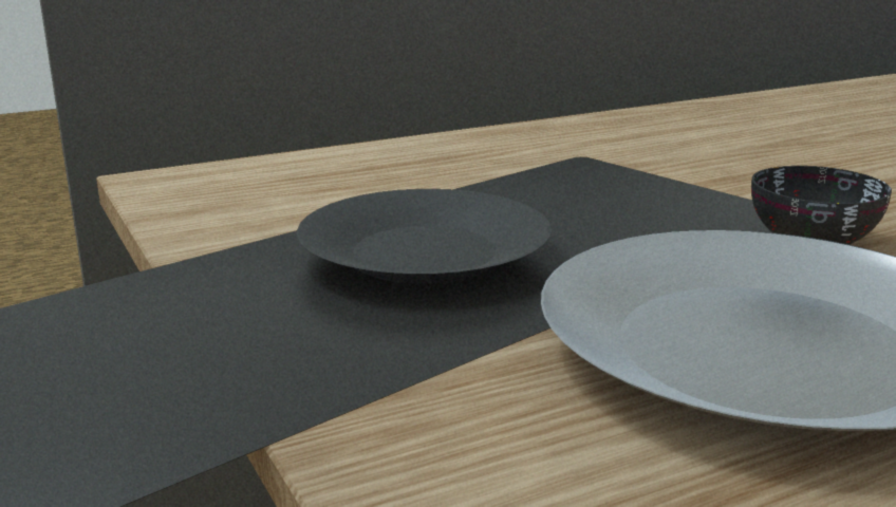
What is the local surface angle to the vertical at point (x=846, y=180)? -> about 5°
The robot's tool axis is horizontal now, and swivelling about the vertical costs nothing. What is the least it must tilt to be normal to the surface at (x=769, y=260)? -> about 65°
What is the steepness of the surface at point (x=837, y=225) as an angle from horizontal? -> about 72°
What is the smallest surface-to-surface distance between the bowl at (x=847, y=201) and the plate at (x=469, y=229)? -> about 0.156 m
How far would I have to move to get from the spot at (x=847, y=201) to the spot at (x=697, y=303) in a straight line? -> about 0.209 m
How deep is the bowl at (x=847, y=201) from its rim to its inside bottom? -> about 0.042 m
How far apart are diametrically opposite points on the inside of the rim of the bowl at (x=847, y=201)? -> about 0.095 m
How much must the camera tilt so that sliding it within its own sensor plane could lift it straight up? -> about 21°
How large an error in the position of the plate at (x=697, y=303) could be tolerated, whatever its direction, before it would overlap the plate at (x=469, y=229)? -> about 0.032 m
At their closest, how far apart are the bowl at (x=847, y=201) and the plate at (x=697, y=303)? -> about 0.017 m
